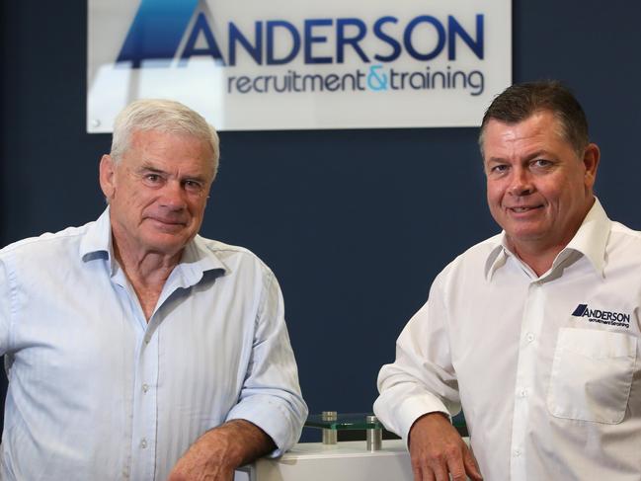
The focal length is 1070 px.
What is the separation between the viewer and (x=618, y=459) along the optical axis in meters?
2.22

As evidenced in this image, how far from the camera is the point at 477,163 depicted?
4262 millimetres

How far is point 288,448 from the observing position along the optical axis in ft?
8.13

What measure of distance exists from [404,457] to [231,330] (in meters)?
0.52

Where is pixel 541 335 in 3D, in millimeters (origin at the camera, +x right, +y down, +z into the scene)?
(483, 207, 2332)

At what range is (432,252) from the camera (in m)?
4.29

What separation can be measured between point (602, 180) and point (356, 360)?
1.21 m

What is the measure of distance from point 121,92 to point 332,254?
1060 millimetres

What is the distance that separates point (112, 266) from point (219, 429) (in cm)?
47

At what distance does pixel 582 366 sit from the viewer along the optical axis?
2.24m

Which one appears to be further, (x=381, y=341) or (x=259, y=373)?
(x=381, y=341)

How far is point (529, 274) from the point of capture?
2.42 m

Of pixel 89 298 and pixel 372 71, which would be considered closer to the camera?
pixel 89 298

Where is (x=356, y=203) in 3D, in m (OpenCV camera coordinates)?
(0.14, -0.15, 4.30)

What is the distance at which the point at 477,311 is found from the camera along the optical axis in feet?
8.16

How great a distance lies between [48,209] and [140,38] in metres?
0.79

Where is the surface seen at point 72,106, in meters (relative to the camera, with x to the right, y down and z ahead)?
(-1.01, -0.55, 4.35)

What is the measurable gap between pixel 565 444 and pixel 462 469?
0.73 ft

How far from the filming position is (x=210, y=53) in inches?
169

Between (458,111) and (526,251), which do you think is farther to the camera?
(458,111)

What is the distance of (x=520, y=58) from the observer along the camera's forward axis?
4281 mm
